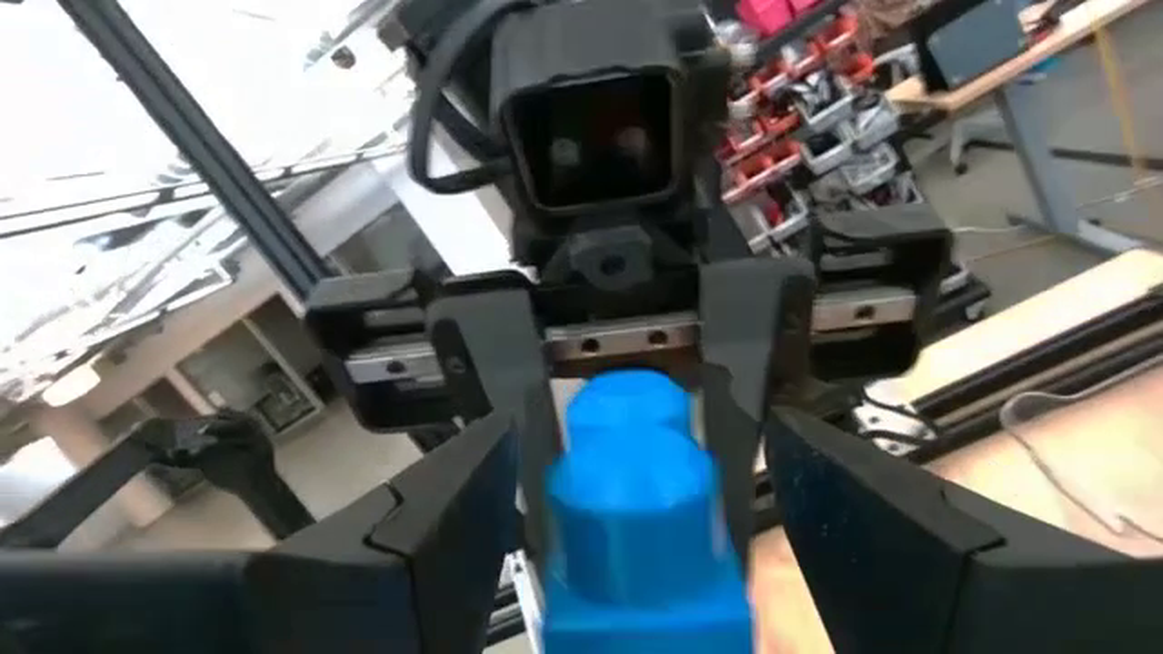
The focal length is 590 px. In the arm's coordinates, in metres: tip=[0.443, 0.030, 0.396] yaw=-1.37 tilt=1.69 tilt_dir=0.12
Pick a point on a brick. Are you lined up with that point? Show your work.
Brick: at (631, 480)
Where the gripper would land if it went straight down: (641, 429)
Offset right in the picture ≈ -0.003 m
Offset up in the picture ≈ -0.020 m
Picture right, in the arm's axes = (cos(yaw), sin(yaw)) = (cos(-1.37), sin(-1.37)) = (0.199, -0.980)
Picture up, in the arm's axes = (-sin(yaw), cos(yaw)) = (0.980, 0.199)
Move = offset right * picture right + offset up * picture up = -0.003 * (0.199, -0.980) + (-0.020) * (0.980, 0.199) = (-0.020, -0.001) m
Target = tip + move = (0.443, 0.030) + (-0.020, -0.001) = (0.423, 0.029) m
Distance to move = sqrt((-0.020)^2 + (-0.001)^2) = 0.02002 m
Lined up (within 0.02 m)? 0.02002 >= 0.02, so no
